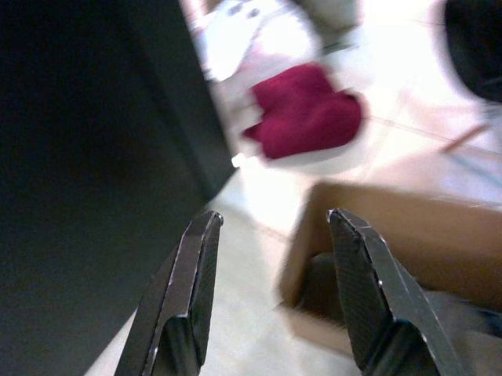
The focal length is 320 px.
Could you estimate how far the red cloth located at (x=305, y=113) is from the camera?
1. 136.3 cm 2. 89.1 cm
2

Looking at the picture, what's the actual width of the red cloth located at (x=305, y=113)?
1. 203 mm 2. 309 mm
2

